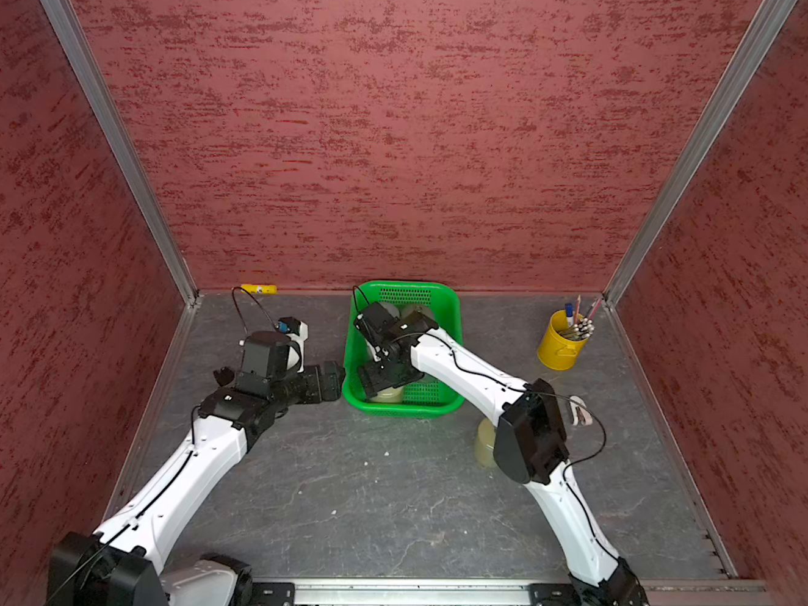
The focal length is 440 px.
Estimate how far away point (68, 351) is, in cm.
79.1
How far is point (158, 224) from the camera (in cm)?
106.2
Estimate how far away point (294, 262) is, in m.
1.19
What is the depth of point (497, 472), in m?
0.92
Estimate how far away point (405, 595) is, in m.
0.77
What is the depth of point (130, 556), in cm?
41.0
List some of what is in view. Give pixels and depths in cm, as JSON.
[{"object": "bundle of pencils", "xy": [578, 327], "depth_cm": 94.1}]
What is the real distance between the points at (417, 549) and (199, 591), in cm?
40.0
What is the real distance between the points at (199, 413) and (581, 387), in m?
0.86
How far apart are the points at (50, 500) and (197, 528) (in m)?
0.25
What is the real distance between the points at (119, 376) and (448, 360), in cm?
72.5
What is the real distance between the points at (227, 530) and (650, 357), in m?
1.05
